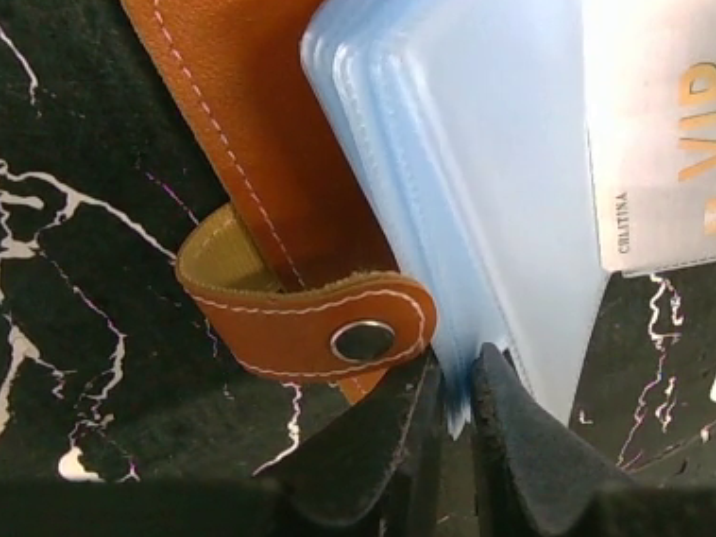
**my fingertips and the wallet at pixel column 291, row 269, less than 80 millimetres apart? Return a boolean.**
True

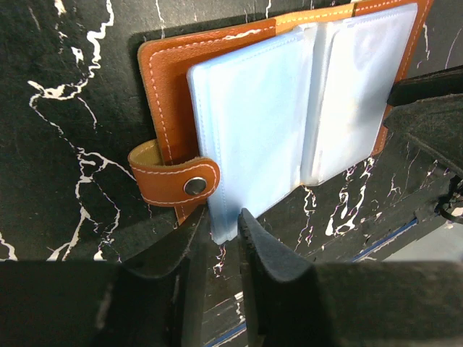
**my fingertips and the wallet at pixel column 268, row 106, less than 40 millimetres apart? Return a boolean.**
False

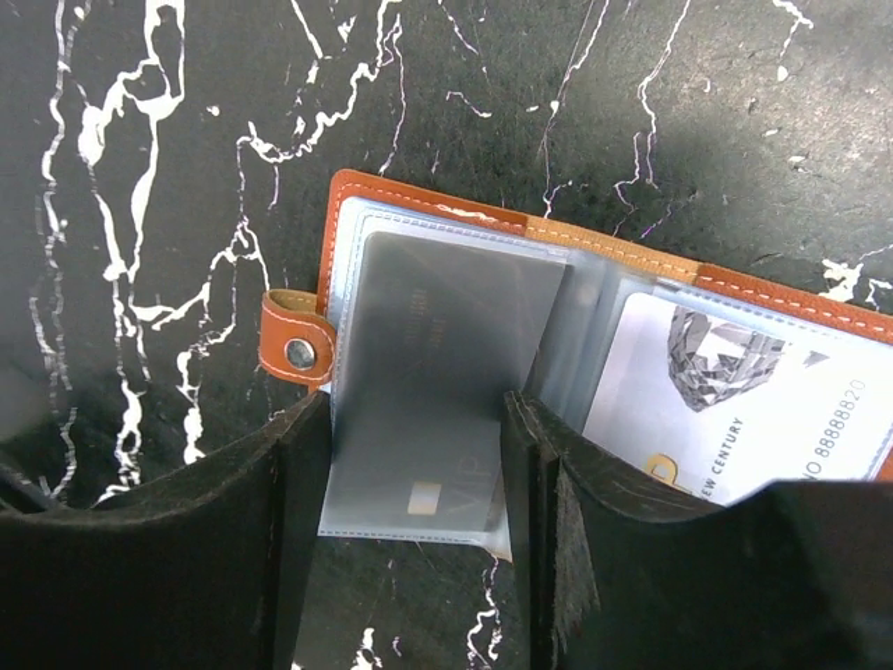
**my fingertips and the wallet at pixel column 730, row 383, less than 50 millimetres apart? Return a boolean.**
False

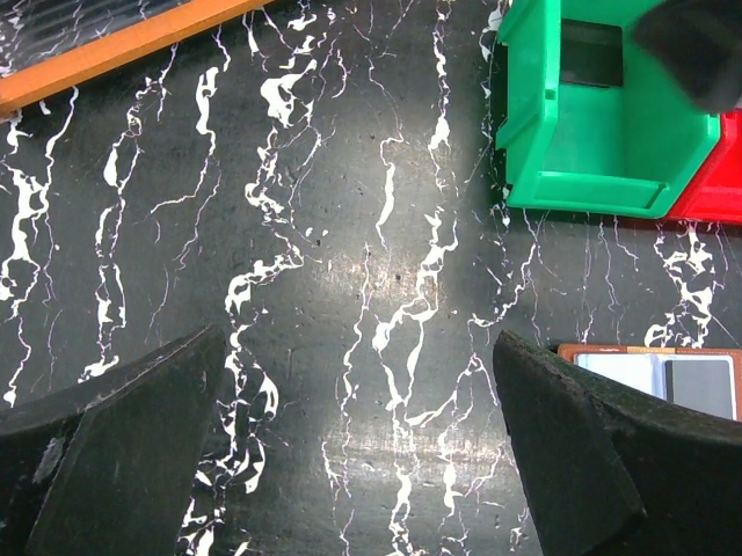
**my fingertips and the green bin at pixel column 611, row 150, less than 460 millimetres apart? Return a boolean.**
True

